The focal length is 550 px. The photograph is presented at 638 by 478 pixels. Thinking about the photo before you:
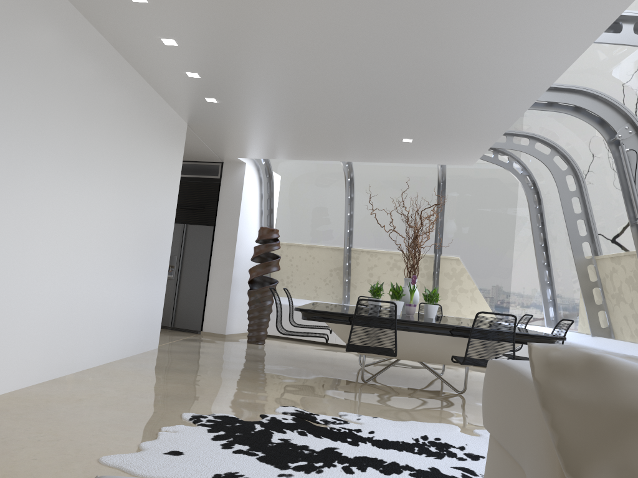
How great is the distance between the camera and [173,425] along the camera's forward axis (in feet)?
11.5

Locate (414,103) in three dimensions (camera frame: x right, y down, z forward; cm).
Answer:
(95, -136, 553)

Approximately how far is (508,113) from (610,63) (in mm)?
972

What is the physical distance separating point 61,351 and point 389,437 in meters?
2.77

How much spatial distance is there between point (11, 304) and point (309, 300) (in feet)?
21.0

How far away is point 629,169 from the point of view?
5.47 metres

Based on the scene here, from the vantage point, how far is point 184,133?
7.13 m

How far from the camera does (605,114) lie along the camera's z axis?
558cm

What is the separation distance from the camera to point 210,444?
3145 millimetres

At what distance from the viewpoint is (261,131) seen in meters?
7.18

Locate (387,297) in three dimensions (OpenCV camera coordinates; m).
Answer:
(1.19, 1.02, 9.66)

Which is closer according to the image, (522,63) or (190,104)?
(522,63)

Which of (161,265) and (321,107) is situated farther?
(161,265)

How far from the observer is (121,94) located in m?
5.19

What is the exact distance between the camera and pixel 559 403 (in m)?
0.68

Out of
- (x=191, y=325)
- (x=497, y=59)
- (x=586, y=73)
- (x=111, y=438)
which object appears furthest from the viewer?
(x=191, y=325)

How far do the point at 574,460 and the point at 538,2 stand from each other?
3.52m

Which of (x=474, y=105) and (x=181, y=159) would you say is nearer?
(x=474, y=105)

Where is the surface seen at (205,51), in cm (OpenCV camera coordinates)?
(-99, -164, 483)

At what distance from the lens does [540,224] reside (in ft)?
28.5

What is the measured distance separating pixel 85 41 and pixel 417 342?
4.00 meters

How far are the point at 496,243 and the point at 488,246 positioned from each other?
13 centimetres

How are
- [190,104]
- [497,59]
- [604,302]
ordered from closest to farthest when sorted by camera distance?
[497,59]
[190,104]
[604,302]
